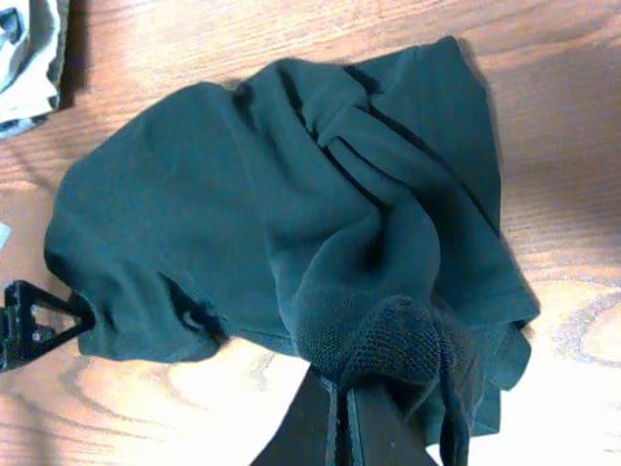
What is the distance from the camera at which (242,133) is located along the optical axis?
37.2 cm

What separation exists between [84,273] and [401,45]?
0.358 meters

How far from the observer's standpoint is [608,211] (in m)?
0.274

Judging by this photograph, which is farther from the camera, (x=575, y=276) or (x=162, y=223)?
(x=162, y=223)

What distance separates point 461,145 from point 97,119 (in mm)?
403

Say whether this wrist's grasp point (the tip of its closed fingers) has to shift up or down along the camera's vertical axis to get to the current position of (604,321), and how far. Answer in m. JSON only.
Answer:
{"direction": "down", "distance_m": 0.024}

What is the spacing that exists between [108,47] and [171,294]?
327 mm

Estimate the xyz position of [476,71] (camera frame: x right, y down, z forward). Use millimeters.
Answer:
(136, -131, 332)

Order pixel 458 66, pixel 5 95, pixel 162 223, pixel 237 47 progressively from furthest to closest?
1. pixel 5 95
2. pixel 237 47
3. pixel 162 223
4. pixel 458 66

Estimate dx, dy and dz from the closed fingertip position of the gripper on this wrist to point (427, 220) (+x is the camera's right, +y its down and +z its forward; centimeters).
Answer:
(7.9, -4.3, 20.7)

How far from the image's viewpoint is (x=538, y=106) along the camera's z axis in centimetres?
30.7

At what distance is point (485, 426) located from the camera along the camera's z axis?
0.902 ft

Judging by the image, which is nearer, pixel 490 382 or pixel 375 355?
pixel 375 355

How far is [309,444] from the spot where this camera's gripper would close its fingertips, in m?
0.038

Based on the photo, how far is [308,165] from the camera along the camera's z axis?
35.1cm

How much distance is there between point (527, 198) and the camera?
0.297 meters

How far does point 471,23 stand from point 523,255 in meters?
0.199

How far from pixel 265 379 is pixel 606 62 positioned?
35.9cm

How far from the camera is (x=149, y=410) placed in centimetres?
38.5

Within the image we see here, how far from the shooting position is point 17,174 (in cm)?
52.8

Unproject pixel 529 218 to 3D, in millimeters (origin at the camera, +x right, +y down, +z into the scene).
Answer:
(159, -11, 293)

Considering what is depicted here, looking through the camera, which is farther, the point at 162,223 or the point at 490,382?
the point at 162,223

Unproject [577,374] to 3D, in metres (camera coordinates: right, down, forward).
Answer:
(0.175, 0.093, 0.263)

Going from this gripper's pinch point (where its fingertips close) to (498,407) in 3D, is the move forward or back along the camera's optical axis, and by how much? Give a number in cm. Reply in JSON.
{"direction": "forward", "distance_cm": 18.2}

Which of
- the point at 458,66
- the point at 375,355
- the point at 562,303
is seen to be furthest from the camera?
the point at 458,66

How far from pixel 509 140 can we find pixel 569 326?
14.2 centimetres

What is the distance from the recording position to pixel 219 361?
1.206 ft
